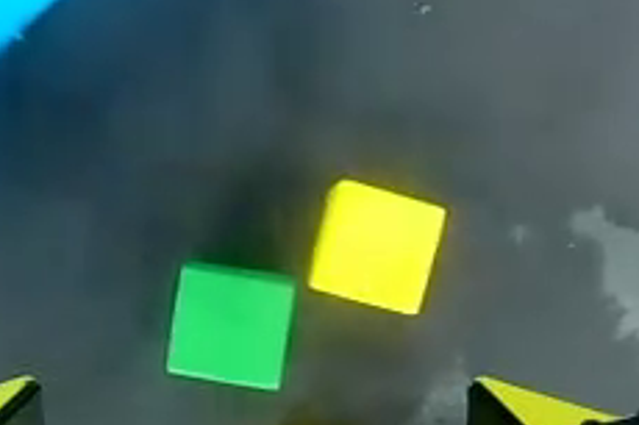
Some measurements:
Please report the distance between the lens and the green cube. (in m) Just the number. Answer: 0.148
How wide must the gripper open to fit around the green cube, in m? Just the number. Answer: 0.031
